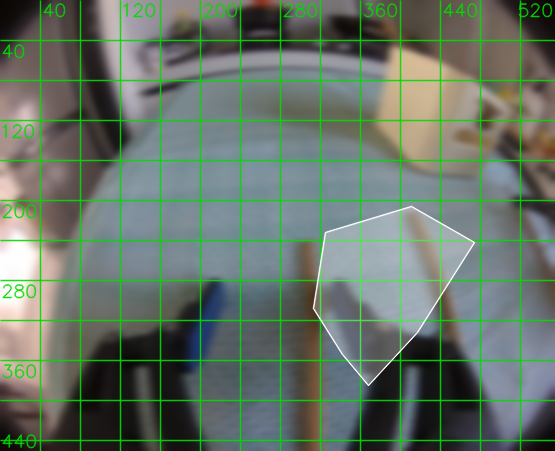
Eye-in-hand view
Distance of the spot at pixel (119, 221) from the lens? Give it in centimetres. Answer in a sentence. That's 15.3 cm.
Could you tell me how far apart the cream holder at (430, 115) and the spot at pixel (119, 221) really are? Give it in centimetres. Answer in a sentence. It's about 30.9 cm.
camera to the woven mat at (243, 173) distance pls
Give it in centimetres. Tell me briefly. 18.3 cm or so.
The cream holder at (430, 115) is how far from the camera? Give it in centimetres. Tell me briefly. Looks like 14.7 cm.
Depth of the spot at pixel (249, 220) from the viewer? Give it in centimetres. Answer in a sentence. The camera is 15.1 cm from the spot at pixel (249, 220).
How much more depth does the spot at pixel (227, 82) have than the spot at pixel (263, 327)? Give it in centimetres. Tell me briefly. Something like 29.1 cm.
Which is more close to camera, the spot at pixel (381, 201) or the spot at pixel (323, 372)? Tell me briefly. Closer: the spot at pixel (323, 372)
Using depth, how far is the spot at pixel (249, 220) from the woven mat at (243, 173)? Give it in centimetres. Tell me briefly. approx 5.4 cm
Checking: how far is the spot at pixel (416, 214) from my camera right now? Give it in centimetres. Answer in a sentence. Its depth is about 14.7 cm.
